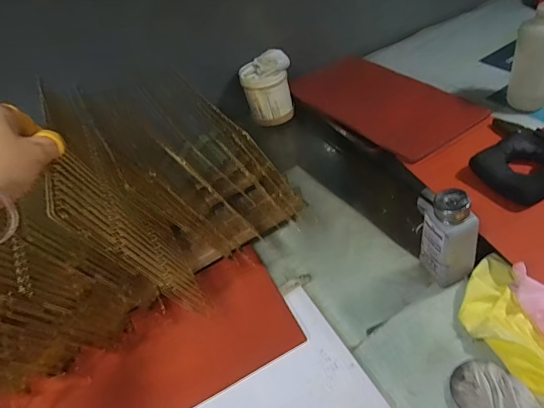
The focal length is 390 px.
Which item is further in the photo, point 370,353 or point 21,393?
point 21,393

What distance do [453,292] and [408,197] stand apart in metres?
0.178

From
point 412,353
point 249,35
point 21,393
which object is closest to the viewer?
point 412,353

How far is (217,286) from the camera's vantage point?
0.560m

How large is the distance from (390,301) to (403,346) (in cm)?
6.9

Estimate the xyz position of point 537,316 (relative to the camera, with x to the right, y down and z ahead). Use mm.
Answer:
(293, 125, 377)

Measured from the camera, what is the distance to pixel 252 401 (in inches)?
17.08

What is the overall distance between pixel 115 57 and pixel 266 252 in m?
0.568

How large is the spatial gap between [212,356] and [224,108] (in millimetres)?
586

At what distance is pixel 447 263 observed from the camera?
1.411 feet

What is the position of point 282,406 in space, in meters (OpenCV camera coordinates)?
(0.013, 0.223, 0.417)

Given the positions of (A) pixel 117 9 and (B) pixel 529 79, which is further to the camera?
(A) pixel 117 9

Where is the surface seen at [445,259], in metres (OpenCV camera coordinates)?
(0.206, 0.067, 0.429)

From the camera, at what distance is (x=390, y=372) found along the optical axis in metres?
0.416

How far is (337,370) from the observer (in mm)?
428

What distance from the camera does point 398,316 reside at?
464mm

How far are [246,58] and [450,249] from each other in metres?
0.652

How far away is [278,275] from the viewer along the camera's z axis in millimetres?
559

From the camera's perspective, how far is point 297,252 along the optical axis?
58.4 cm

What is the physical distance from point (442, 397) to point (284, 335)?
0.199 metres

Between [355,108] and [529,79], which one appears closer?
[529,79]

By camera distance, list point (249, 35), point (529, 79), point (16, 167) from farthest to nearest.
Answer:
point (249, 35) > point (529, 79) > point (16, 167)

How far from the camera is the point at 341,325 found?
0.476m
